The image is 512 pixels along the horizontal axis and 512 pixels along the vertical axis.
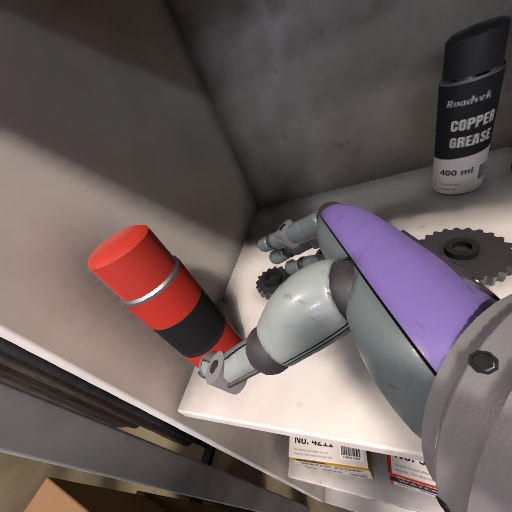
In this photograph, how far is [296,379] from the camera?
254 mm

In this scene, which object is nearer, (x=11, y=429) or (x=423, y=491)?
(x=11, y=429)

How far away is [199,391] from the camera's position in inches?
11.34

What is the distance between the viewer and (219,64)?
41.8cm

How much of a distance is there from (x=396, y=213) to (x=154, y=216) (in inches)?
14.90

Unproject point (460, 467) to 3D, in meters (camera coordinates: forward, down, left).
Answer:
(0.039, 0.035, -0.034)

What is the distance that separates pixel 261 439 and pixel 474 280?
53.3 centimetres

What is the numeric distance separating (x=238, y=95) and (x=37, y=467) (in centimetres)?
212.7

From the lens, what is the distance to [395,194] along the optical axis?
428 millimetres

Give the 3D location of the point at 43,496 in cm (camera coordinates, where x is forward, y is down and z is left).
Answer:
(44.9, 46.8, 41.3)

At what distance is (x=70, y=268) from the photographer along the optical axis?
0.201 m

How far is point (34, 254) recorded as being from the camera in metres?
0.180

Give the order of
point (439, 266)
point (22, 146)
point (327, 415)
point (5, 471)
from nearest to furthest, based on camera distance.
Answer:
point (439, 266) < point (22, 146) < point (327, 415) < point (5, 471)

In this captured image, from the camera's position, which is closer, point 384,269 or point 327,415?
point 384,269

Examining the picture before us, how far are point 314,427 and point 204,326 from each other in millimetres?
140

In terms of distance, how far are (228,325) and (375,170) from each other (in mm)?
437

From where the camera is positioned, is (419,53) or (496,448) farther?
(419,53)

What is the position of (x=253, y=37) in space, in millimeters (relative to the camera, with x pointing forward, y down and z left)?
(384, -363, 4)

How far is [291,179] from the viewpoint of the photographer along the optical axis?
535 millimetres

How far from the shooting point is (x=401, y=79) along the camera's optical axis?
379 millimetres

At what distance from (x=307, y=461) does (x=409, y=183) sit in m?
0.585

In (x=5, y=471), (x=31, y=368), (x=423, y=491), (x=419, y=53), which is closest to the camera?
(x=419, y=53)

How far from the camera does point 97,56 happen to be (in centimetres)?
25.3
